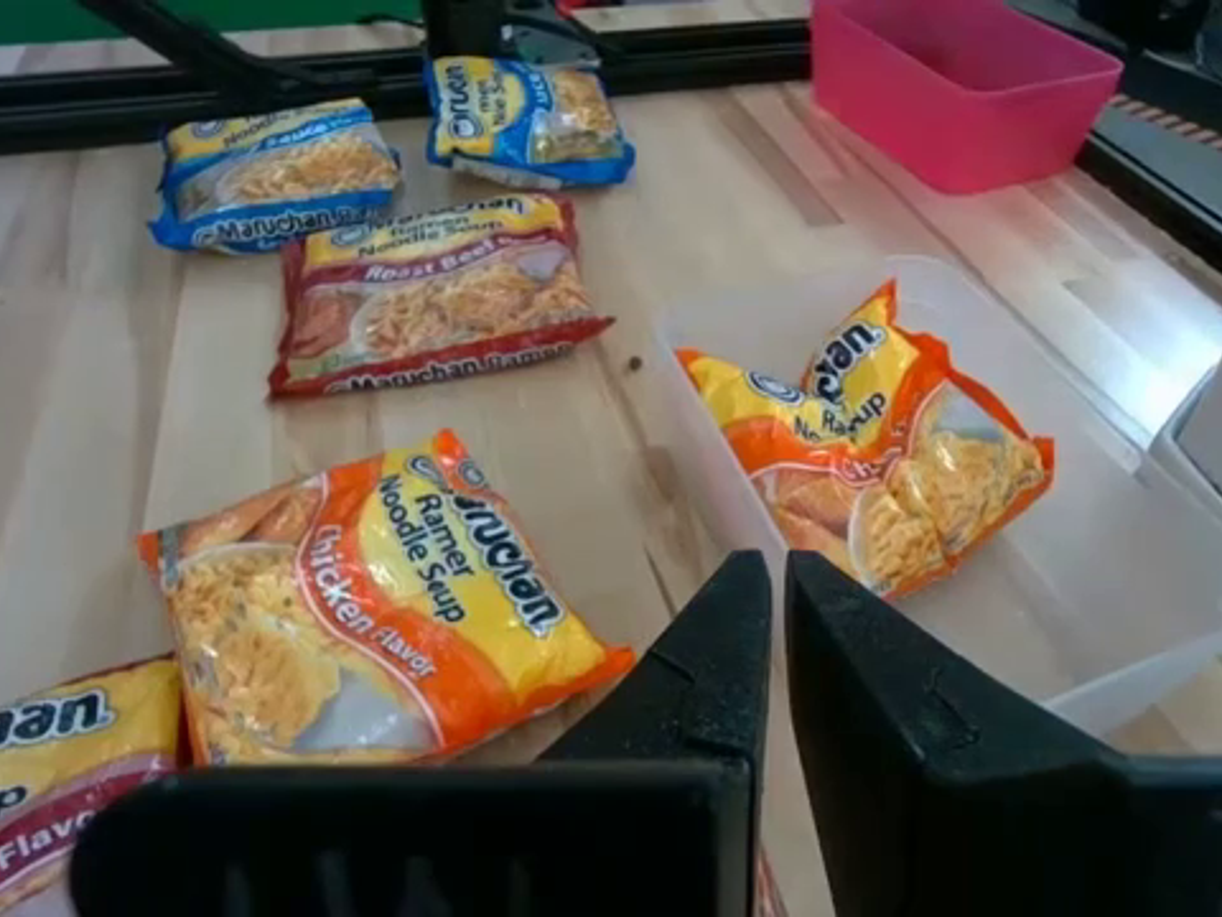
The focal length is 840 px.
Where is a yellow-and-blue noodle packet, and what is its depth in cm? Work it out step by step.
Location: (278, 177)
Opposite edges: (164, 197), (398, 161)
Span in the image = sqrt((398 - 164)^2 + (197 - 161)^2) = 237 px
Actual span: about 11.7 cm
Distance from the camera = focal length * actual span / span in the image = 840 * 11.7 / 237 = 41.5 cm
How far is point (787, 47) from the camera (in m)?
0.621
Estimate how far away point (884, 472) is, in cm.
29.1
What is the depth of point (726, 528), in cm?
29.0
